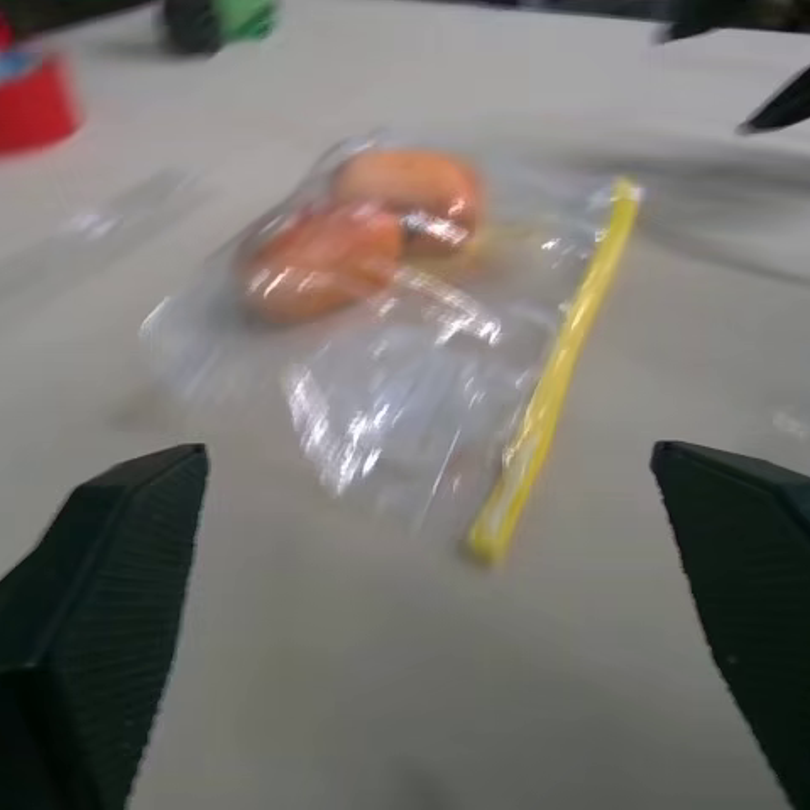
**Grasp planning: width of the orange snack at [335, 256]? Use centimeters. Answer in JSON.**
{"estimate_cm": 7.5}

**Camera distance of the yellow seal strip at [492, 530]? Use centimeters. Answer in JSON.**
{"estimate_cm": 19.1}

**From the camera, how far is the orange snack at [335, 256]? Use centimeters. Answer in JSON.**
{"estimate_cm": 28.0}

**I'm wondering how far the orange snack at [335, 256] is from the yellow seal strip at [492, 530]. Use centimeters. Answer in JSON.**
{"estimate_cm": 14.3}

